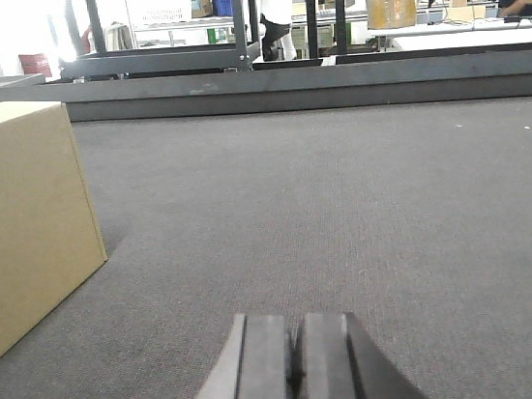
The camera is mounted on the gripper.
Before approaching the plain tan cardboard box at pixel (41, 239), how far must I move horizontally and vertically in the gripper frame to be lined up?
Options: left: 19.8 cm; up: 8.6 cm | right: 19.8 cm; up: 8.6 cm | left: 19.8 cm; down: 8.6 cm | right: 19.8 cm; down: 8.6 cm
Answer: left: 19.8 cm; down: 8.6 cm
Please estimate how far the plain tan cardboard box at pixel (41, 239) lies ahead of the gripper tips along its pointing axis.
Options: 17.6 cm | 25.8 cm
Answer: 25.8 cm
